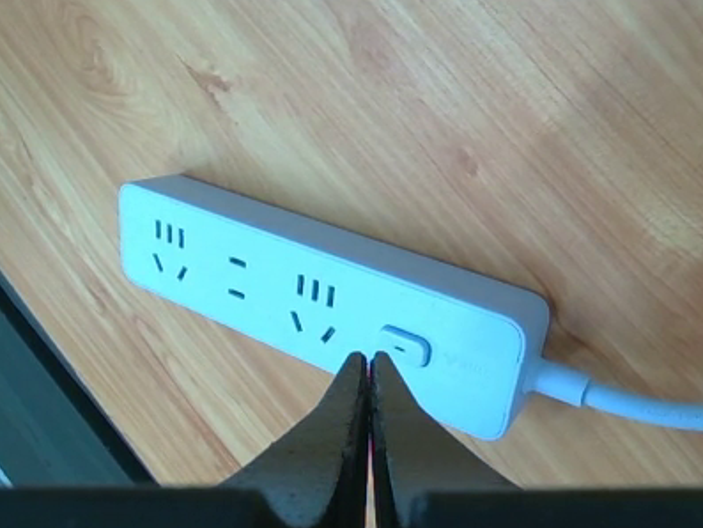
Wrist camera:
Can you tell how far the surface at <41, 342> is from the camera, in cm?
40.8cm
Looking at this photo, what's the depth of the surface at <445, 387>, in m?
0.213m
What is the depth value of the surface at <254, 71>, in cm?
25.6cm
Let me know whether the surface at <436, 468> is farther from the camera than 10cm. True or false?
false
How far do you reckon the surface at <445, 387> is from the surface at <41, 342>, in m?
0.288m
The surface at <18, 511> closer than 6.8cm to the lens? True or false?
true
